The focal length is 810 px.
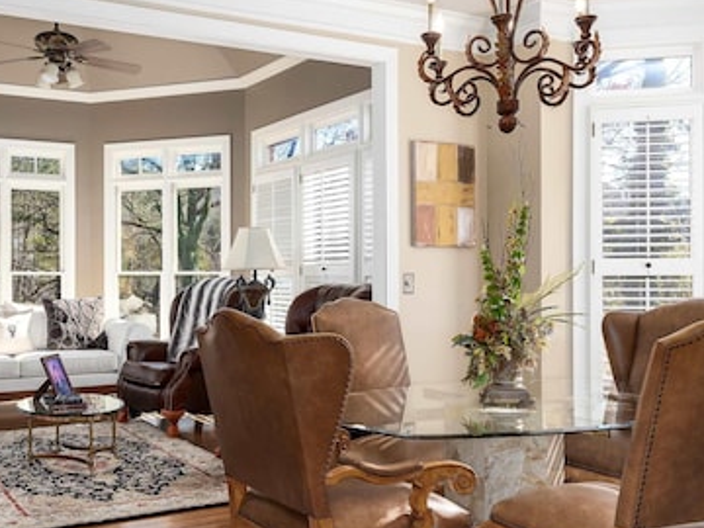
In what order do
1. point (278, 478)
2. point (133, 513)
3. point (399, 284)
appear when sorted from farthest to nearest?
point (399, 284)
point (133, 513)
point (278, 478)

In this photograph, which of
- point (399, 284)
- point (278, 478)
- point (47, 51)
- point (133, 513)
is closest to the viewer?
point (278, 478)

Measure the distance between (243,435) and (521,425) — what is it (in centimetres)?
84

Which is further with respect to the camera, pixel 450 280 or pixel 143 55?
pixel 143 55

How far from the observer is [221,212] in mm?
8000

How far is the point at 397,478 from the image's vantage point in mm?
2294

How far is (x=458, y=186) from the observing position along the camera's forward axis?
200 inches

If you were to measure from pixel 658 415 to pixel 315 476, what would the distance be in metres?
0.87

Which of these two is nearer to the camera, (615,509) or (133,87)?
(615,509)

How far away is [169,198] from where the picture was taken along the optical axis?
26.9 feet

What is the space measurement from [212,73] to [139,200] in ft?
5.03

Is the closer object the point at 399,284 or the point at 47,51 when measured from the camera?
the point at 399,284

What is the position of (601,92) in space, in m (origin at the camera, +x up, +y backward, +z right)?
(1.00, -5.02, 1.45)

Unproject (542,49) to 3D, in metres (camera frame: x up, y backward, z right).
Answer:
(0.67, -2.66, 0.59)

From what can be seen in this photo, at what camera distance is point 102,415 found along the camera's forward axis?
184 inches

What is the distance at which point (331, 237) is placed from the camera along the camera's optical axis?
6603mm

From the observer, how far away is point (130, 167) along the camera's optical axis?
8318mm

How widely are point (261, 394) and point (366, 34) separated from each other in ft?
9.81

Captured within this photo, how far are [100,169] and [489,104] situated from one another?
4630mm

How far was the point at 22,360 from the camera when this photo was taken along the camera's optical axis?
6.48m

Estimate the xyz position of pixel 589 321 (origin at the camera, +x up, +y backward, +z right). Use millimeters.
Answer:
(-340, -4954, 1372)

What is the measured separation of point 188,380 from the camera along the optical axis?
578cm

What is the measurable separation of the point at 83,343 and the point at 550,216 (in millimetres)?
4382
